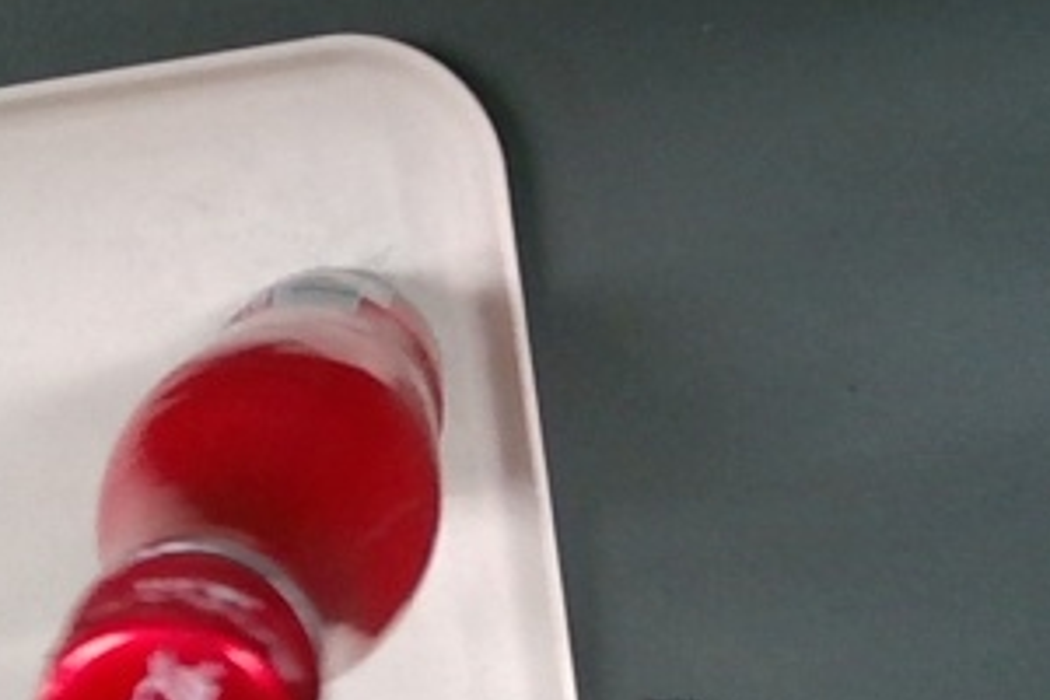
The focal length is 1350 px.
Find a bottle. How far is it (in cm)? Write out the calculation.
Position in the image: (271, 481)
Opposite edges: (105, 468), (370, 645)
Size in the image = sqrt((370 - 105)^2 + (645 - 468)^2) = 319 px
Physical size ≈ 4.8 cm
Distance from the camera = focal length * physical size / size in the image = 1350 * 4.8 / 319 = 20.3 cm
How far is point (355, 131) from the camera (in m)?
0.292
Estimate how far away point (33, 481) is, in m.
0.305
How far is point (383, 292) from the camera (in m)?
0.285
